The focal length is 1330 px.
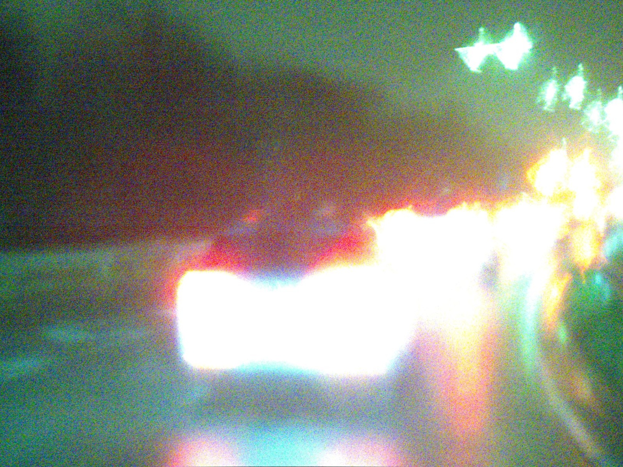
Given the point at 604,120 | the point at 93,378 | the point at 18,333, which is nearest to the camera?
the point at 93,378

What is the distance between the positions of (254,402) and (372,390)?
88 centimetres

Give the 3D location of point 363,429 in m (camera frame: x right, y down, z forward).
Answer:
(0.37, 1.39, 9.54)

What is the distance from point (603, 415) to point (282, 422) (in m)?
2.40

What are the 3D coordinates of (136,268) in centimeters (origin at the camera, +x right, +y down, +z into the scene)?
(-401, 79, 3053)

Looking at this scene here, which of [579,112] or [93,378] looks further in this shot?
[579,112]

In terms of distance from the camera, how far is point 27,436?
927 cm

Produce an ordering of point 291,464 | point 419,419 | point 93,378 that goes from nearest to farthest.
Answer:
point 291,464 → point 419,419 → point 93,378

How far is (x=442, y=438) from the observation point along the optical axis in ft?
29.9

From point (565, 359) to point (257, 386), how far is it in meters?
4.82

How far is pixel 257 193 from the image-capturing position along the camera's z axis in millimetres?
9995

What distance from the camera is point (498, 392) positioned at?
11.4 meters

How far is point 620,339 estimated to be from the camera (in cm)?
1519

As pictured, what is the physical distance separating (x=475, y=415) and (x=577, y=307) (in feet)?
34.0

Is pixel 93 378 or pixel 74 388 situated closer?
pixel 74 388

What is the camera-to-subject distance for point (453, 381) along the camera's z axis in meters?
11.9

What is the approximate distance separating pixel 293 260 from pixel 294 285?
0.22 metres

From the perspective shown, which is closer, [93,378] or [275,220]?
[275,220]

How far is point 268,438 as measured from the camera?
361 inches

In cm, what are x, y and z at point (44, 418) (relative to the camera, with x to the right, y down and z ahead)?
(-200, 138, 996)

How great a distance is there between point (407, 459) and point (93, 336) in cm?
865

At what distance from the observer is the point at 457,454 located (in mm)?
8436

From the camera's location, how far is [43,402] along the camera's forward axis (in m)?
10.8
